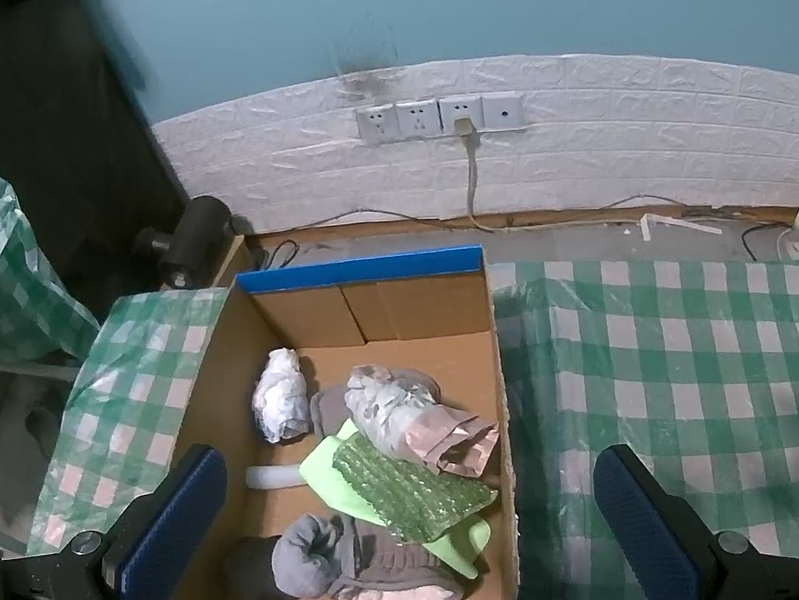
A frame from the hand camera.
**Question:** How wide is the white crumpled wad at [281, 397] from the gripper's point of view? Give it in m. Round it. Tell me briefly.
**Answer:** 0.05 metres

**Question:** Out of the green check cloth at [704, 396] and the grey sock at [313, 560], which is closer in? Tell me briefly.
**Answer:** the grey sock

